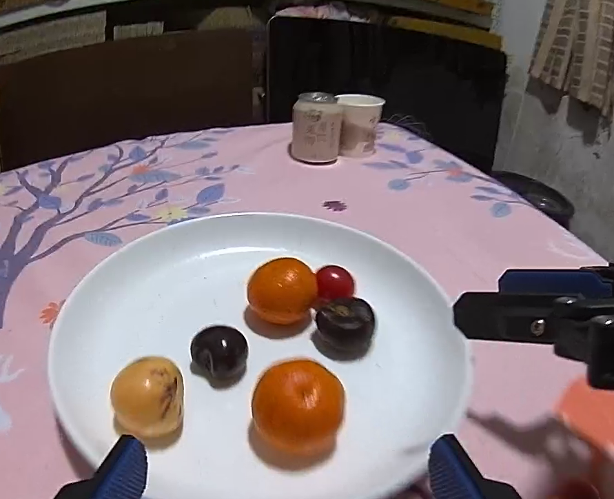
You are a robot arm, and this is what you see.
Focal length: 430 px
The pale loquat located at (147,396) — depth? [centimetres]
Somewhere near 18.4 centimetres.
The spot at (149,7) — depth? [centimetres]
Somewhere near 116.4 centimetres.
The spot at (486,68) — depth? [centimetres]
Somewhere near 151.7 centimetres.
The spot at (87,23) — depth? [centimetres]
Somewhere near 107.8 centimetres.
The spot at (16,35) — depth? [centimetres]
Somewhere near 98.4 centimetres.
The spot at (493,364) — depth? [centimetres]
Somewhere near 27.7 centimetres.
